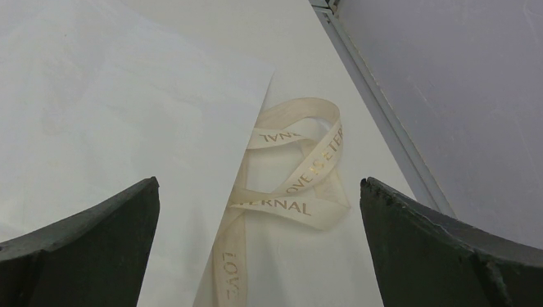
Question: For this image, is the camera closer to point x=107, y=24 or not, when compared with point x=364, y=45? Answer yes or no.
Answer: yes

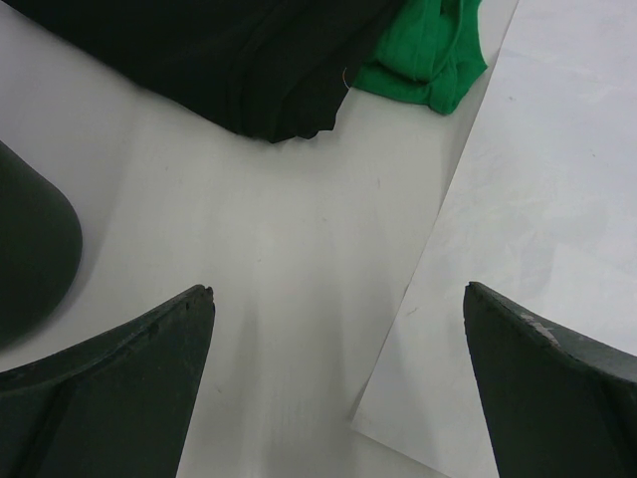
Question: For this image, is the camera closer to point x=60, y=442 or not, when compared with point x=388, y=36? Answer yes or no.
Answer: yes

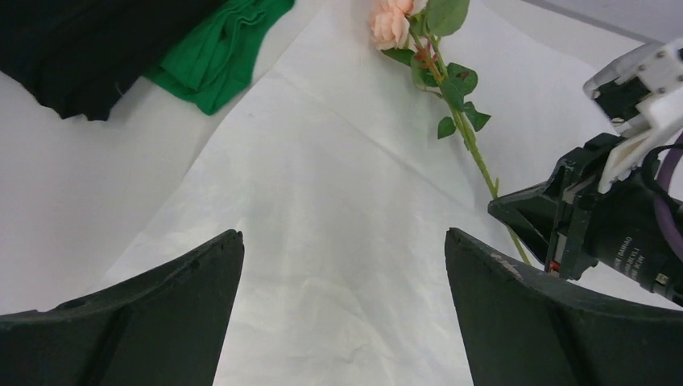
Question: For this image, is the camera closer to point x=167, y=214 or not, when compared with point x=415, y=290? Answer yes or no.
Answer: yes

